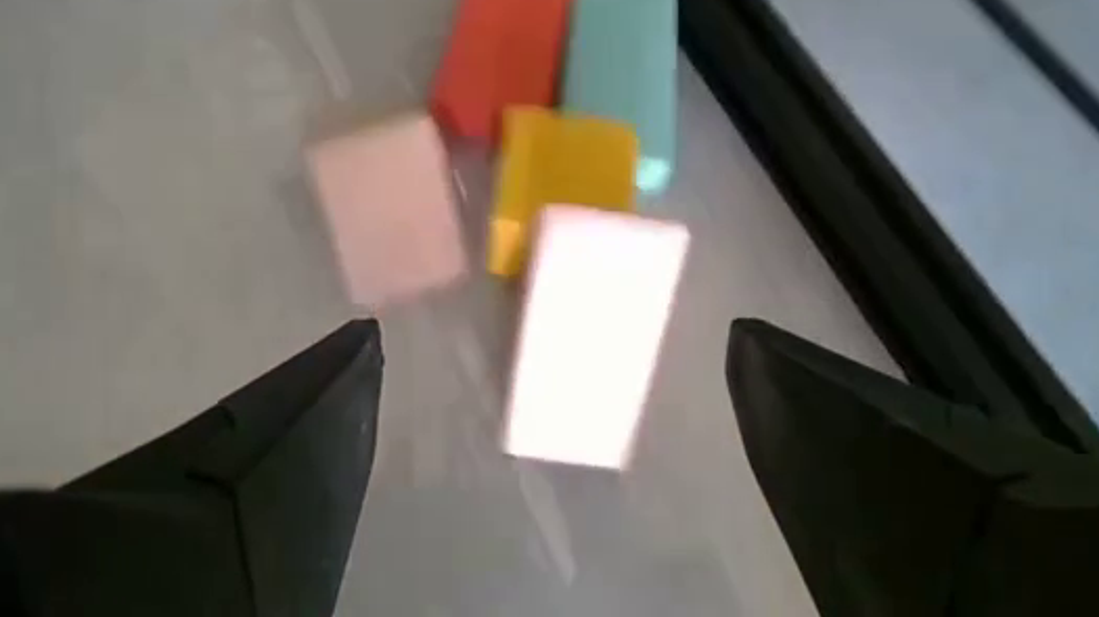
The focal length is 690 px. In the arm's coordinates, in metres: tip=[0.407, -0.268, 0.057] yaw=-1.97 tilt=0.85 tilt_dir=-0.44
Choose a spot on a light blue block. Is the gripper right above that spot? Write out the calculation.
Light blue block: at (618, 88)
Going straight down, the gripper lands at: (521, 427)
Offset right in the image ≈ 0.026 m
Offset up in the image ≈ 0.084 m
Image right, in the arm's axes = (cos(yaw), sin(yaw)) = (cos(-1.97), sin(-1.97)) = (-0.389, -0.921)
Image up, in the arm's axes = (-sin(yaw), cos(yaw)) = (0.921, -0.389)
Move = offset right × image right + offset up × image up = 0.026 × (-0.389, -0.921) + 0.084 × (0.921, -0.389) = (0.067, -0.057) m
Goal = tip + move = (0.407, -0.268) + (0.067, -0.057) = (0.474, -0.325) m
Length of the move = √(0.067² + (-0.057)²) = 0.088 m
Lined up (within 0.02 m)? 0.088 ≥ 0.02, so no
